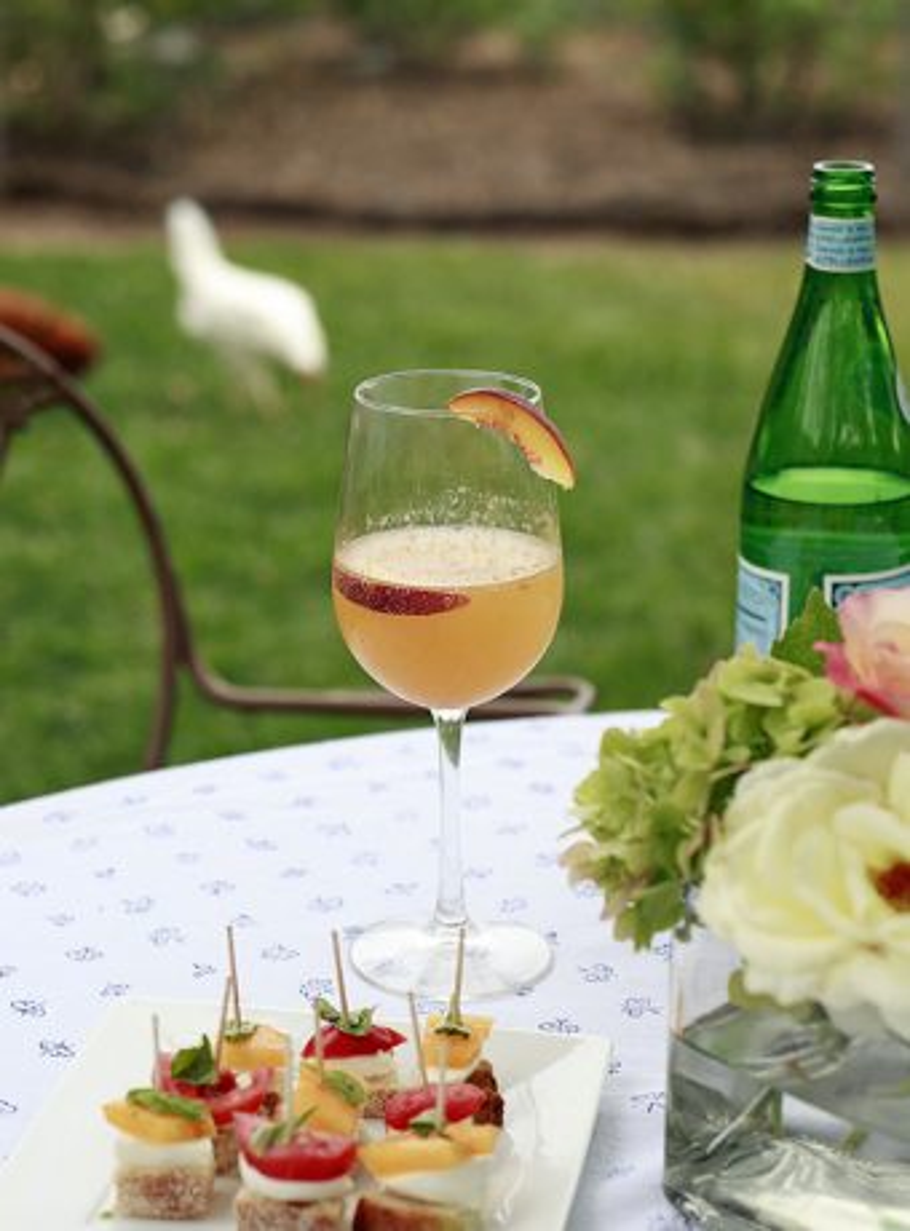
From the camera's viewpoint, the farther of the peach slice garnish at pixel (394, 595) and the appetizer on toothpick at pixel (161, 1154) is the peach slice garnish.
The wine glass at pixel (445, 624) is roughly 0.08 metres across.
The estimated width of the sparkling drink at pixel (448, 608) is 0.08 metres.
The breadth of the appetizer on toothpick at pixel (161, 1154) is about 0.03 metres.
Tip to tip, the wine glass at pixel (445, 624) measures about 0.22 metres.
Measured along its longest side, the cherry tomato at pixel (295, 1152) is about 0.03 metres.
